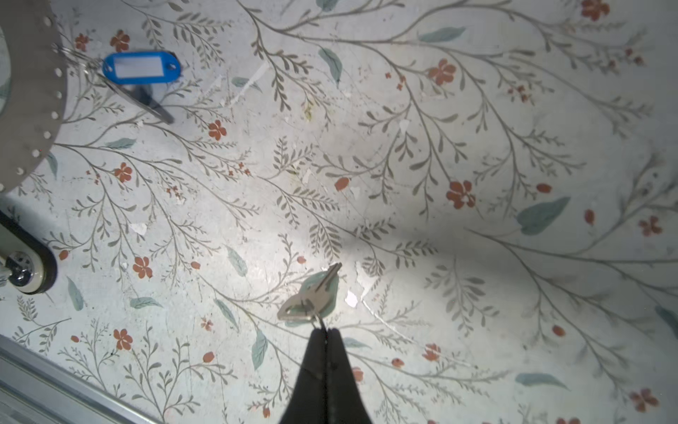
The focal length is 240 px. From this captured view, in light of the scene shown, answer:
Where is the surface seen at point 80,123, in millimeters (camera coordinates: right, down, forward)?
(-204, -64, 197)

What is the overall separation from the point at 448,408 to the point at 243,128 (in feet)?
0.783

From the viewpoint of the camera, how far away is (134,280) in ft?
0.650

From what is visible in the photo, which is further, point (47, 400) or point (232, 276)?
point (47, 400)

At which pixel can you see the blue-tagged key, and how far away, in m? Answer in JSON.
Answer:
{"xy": [141, 68], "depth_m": 0.170}

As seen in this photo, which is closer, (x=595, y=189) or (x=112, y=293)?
(x=595, y=189)

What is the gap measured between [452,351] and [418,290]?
45 mm

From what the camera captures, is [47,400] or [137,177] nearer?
[137,177]

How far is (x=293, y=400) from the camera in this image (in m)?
0.061

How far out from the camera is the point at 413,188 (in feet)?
0.533

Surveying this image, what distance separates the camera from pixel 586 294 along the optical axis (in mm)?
151

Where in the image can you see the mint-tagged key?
[311, 297]

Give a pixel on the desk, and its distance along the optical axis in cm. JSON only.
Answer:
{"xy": [403, 147], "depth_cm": 16.2}

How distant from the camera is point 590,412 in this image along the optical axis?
6.07 inches

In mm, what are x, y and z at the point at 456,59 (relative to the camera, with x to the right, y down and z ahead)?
(84, -89, 154)

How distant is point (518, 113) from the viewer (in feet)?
0.494

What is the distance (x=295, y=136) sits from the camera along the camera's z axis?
17.2cm

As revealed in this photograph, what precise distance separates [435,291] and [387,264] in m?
0.037

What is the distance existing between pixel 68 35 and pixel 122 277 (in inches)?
7.50

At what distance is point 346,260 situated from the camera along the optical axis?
17.2 centimetres
